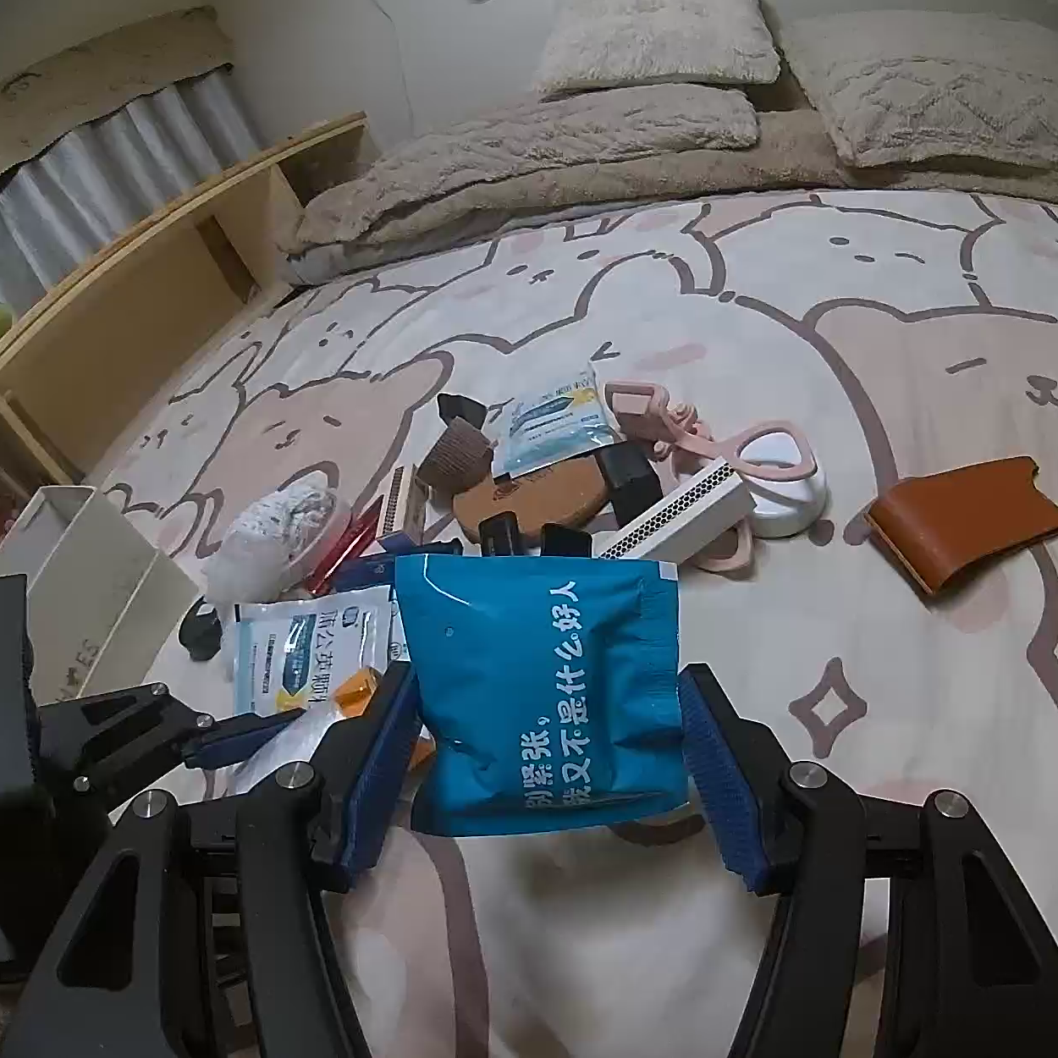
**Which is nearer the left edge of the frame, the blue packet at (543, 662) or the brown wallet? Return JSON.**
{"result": "the blue packet"}

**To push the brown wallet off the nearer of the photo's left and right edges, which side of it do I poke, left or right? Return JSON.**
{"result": "left"}

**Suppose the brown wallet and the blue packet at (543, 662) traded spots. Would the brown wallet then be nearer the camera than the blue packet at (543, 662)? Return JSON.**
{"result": "yes"}

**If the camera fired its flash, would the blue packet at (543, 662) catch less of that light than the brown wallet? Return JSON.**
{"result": "no"}

